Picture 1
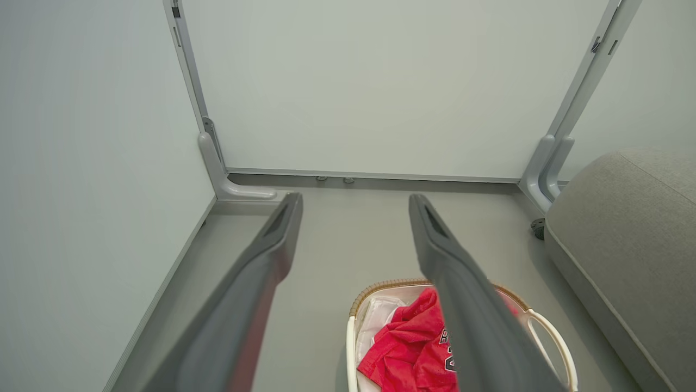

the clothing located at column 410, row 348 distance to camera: 16 in
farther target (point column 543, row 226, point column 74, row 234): Point column 543, row 226
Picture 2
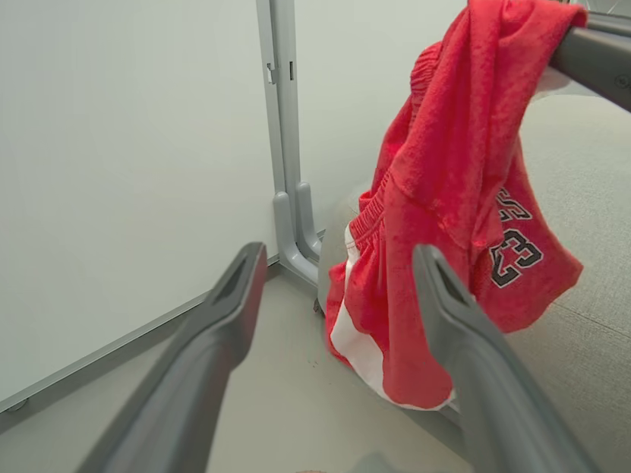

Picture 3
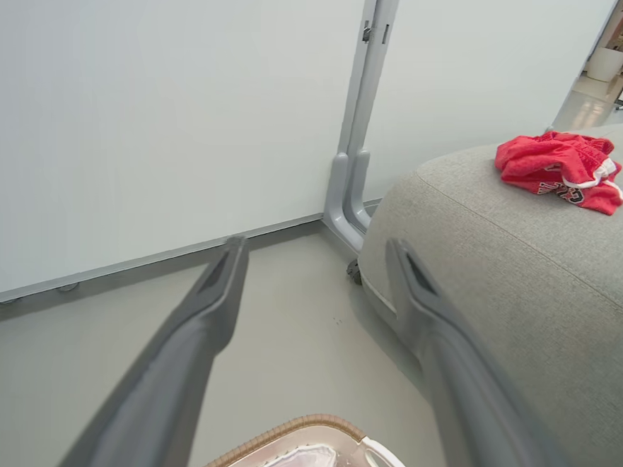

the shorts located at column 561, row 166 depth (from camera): 17 in
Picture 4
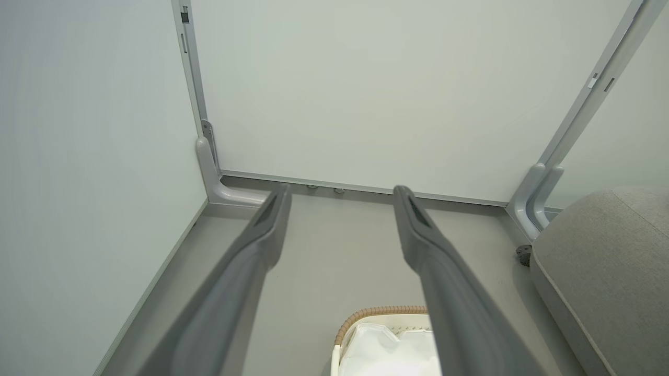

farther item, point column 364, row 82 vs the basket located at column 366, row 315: Point column 364, row 82
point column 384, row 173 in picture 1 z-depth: 32 in
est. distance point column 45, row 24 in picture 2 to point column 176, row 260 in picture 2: 16 in
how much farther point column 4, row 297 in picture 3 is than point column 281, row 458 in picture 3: 6 in
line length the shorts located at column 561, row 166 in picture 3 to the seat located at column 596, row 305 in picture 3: 7 in
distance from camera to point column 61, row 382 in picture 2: 27 in
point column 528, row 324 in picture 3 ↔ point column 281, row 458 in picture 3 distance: 13 in
